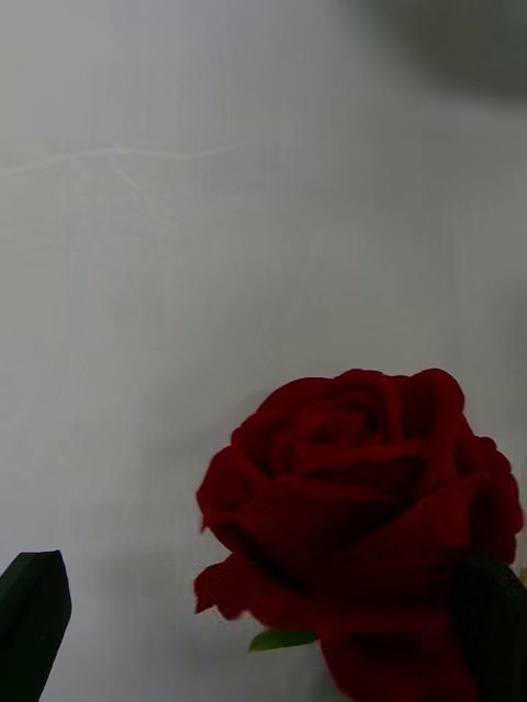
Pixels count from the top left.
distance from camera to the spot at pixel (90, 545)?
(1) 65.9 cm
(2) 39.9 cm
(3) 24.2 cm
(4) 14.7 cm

4

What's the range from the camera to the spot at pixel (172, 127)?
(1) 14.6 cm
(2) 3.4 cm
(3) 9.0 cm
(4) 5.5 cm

1

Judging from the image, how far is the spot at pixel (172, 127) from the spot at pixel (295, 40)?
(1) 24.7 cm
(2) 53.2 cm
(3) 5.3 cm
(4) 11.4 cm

3

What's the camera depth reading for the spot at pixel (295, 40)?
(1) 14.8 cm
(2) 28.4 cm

1

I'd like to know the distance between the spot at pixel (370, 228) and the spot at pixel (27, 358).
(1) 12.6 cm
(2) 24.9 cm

1

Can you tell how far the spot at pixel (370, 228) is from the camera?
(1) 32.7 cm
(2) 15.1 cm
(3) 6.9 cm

2

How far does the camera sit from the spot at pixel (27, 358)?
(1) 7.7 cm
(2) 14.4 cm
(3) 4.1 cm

2

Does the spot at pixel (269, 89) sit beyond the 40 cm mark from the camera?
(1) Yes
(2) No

2

